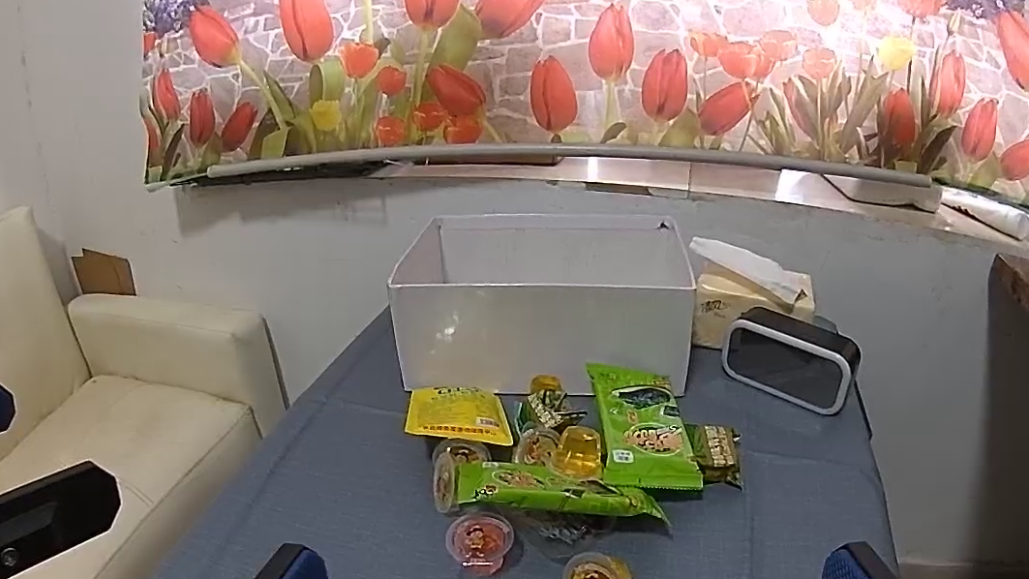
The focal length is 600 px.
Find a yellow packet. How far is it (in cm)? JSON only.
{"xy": [437, 410], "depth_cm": 51.9}
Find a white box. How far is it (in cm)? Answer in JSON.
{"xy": [496, 300], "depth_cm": 53.6}
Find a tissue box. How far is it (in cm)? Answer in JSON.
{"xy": [722, 296], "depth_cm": 62.6}
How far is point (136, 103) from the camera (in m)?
0.827
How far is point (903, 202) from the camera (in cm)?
75.7
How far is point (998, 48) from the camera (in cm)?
56.7
